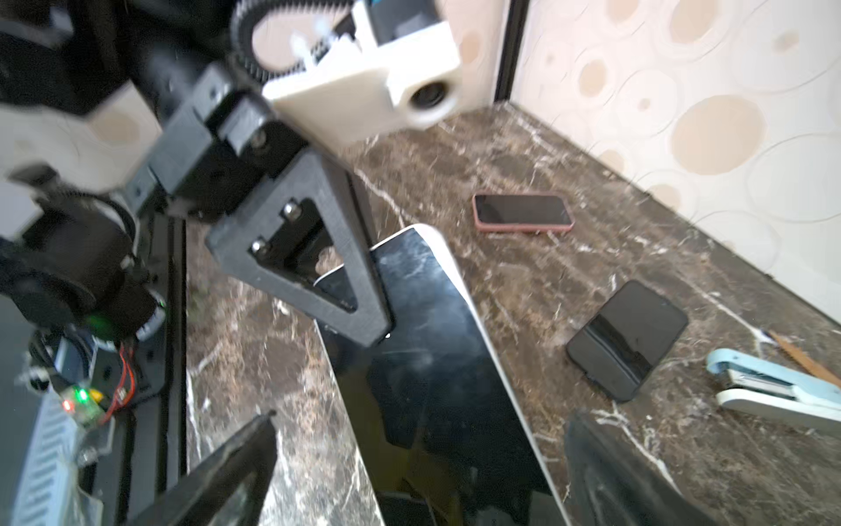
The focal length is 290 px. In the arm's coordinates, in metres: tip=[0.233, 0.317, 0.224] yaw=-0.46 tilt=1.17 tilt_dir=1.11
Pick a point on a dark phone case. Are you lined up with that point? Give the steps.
Dark phone case: at (623, 342)
Spot straight below the gripper: (417, 452)
Offset right in the picture ≈ 0.231 m
Offset up in the picture ≈ 0.123 m
Picture right, in the arm's axes = (cos(yaw), sin(yaw)) = (cos(-0.46), sin(-0.46)) = (0.896, -0.444)
Picture up, in the arm's axes = (-sin(yaw), cos(yaw)) = (0.444, 0.896)
Move = offset right × picture right + offset up × picture up = 0.231 × (0.896, -0.444) + 0.123 × (0.444, 0.896) = (0.262, 0.008) m
Target = tip + move = (0.233, 0.317) + (0.262, 0.008) = (0.495, 0.325) m
Distance to move = √(0.262² + 0.008²) = 0.262 m
Lined up (within 0.02 m)? 0.262 ≥ 0.02, so no
